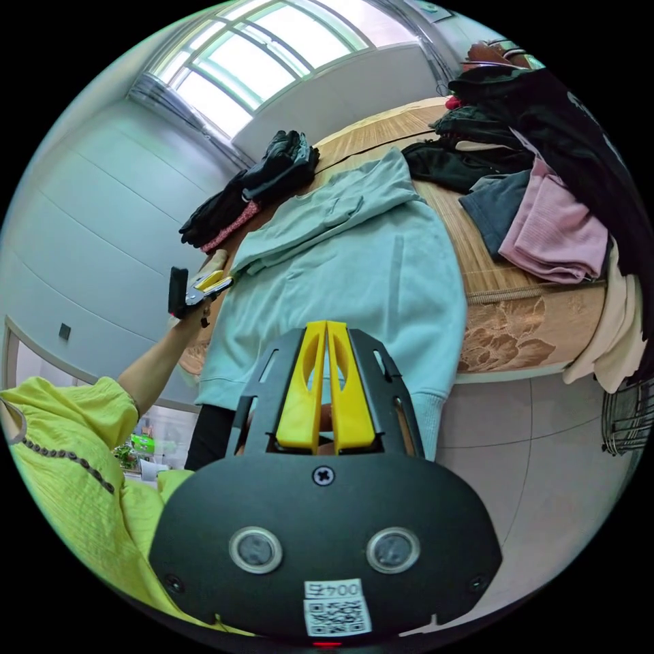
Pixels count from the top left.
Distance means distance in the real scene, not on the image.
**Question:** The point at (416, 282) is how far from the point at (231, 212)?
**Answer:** The distance is about 84.1 cm.

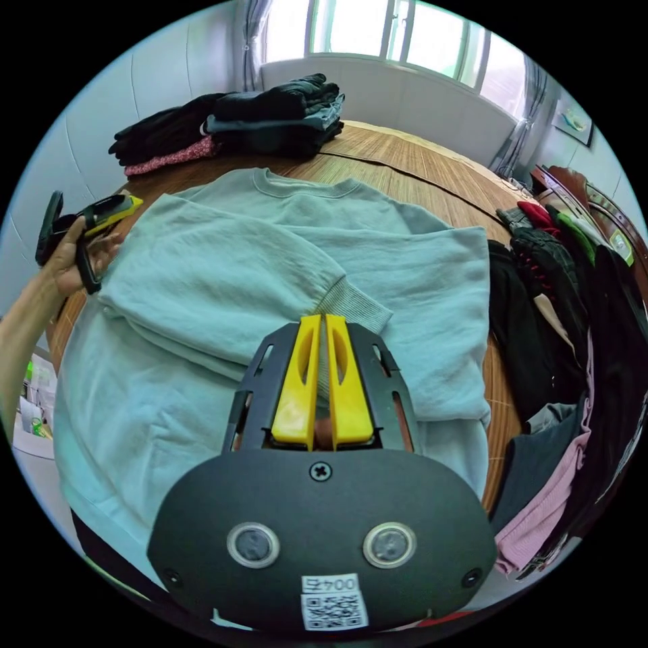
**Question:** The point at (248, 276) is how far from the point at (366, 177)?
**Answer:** The distance is about 29.8 cm.

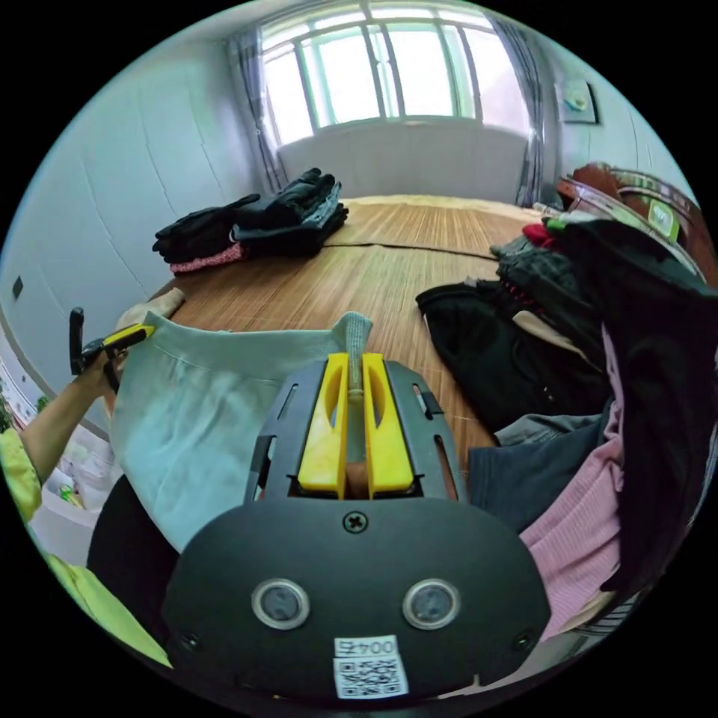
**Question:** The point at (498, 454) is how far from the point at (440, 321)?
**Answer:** The distance is about 18.4 cm.

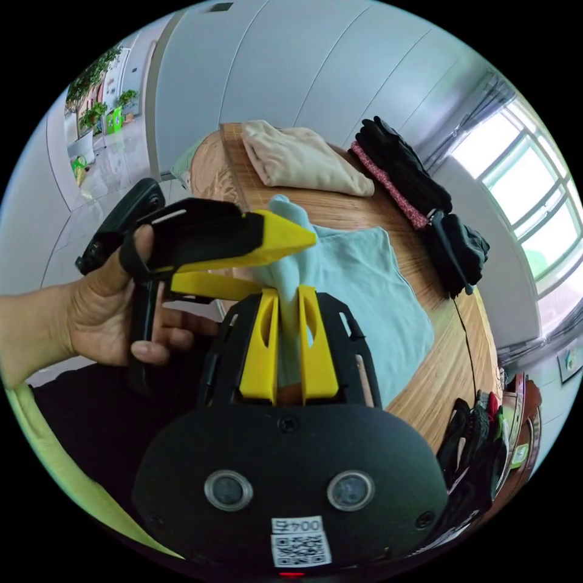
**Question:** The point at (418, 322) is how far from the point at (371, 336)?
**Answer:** The distance is about 12.1 cm.

